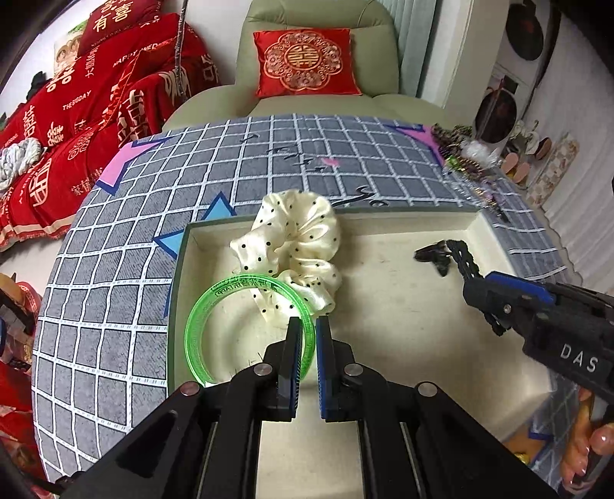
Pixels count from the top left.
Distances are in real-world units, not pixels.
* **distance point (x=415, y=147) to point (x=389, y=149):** 0.063 meters.
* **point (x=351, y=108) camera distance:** 0.641 meters.
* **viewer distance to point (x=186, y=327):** 0.123 meters.
